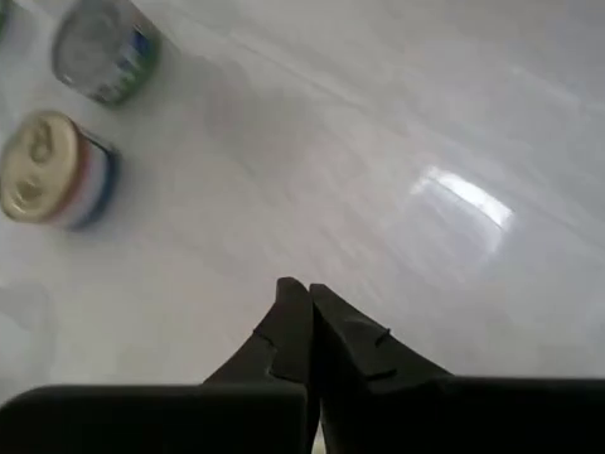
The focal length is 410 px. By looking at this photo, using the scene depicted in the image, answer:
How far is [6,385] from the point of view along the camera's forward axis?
1.018ft

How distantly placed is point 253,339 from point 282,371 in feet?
0.04

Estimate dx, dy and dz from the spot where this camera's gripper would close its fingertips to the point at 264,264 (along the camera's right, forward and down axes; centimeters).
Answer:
(-2.5, 14.2, 0.4)

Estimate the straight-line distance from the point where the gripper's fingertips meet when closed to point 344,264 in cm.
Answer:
12.6

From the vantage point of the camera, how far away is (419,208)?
226 millimetres

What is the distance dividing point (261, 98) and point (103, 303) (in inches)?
7.42

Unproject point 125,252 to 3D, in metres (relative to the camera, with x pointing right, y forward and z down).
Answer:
(-0.133, 0.294, 0.019)

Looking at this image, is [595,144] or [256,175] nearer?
[595,144]

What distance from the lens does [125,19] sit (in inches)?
11.63

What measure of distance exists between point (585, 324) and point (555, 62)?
13.0 cm

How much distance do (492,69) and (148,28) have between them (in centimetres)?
25.1

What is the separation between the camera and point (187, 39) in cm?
31.5

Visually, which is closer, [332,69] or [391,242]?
[391,242]

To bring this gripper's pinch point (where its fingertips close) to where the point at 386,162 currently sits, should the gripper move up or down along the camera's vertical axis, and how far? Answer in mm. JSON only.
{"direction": "up", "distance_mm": 56}

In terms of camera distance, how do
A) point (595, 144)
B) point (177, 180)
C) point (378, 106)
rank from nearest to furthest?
1. point (595, 144)
2. point (378, 106)
3. point (177, 180)

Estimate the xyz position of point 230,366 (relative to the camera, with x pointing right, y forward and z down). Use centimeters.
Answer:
(-1.1, 6.2, 2.2)

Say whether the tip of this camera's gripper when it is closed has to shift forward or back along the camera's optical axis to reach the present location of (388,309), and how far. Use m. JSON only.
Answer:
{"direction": "forward", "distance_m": 0.111}

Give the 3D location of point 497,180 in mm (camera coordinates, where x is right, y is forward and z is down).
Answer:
(98, 215, -23)

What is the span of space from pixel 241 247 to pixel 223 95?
0.11 m

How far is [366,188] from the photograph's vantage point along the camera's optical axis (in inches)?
9.39

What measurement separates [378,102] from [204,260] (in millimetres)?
148

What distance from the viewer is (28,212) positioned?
0.27 meters

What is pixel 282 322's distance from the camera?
0.260ft

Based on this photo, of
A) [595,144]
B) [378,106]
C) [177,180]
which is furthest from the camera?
[177,180]

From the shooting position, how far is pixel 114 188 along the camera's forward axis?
31.1 centimetres

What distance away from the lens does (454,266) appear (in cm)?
21.4

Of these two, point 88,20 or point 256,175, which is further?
point 88,20
